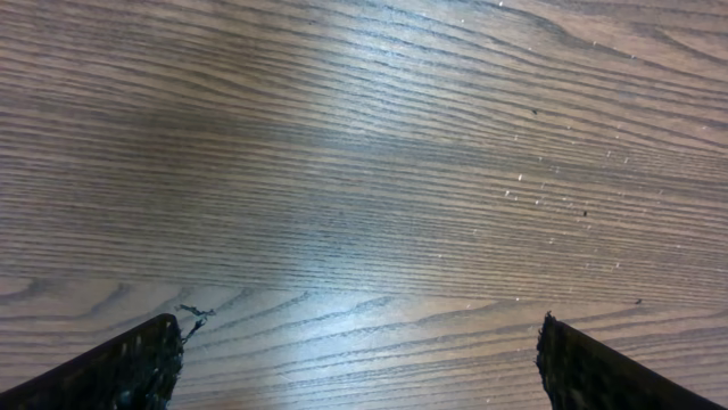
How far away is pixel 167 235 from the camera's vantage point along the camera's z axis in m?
0.186

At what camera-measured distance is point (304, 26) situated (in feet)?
0.535

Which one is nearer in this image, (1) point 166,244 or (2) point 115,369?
(2) point 115,369

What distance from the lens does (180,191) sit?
0.179m

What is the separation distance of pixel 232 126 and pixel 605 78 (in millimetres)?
191

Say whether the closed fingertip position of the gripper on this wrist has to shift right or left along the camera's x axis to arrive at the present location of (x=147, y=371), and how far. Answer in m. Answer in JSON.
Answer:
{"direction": "left", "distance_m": 0.047}

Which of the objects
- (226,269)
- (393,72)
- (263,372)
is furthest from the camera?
(263,372)

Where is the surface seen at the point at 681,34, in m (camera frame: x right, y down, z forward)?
(0.164, -0.089, 0.190)

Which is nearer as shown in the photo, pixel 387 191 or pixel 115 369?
pixel 115 369

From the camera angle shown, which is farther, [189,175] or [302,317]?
[302,317]

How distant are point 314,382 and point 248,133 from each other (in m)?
0.156

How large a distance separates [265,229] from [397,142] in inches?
3.19

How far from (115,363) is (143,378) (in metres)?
0.012

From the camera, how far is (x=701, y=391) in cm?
29.0

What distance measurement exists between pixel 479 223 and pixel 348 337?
103 mm

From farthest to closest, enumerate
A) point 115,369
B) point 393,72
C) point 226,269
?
1. point 226,269
2. point 393,72
3. point 115,369

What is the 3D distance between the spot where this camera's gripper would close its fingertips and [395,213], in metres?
0.110

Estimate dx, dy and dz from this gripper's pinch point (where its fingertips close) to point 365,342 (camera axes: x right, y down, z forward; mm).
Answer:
(1, 50, 131)

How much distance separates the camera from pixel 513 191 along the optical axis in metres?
0.206

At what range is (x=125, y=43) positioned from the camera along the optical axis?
6.12 inches

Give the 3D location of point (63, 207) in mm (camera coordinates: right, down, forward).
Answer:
(-144, 1, 174)

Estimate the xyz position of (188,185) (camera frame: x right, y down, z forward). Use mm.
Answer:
(-86, -10, 179)

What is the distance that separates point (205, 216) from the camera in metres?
0.185

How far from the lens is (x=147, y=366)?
81 millimetres

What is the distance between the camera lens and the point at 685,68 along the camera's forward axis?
7.73 inches

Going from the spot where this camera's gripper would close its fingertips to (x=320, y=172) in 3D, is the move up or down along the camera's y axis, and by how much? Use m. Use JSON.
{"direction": "up", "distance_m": 0.050}

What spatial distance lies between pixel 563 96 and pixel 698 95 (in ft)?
0.270
